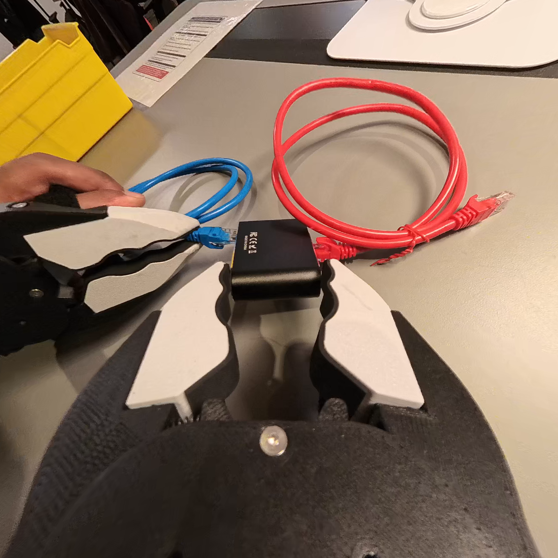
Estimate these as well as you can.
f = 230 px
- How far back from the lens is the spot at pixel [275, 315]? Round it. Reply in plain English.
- 17 cm, roughly.
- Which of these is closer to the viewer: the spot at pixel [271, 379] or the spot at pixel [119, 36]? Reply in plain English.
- Pretty sure it's the spot at pixel [271, 379].
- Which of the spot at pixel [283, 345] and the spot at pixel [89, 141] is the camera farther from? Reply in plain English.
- I think the spot at pixel [89, 141].
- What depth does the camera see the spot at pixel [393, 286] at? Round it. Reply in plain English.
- Somewhere near 16 cm.
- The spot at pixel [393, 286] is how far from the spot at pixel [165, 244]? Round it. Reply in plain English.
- Just about 21 cm.
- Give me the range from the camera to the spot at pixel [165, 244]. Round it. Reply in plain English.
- Its depth is about 24 cm.
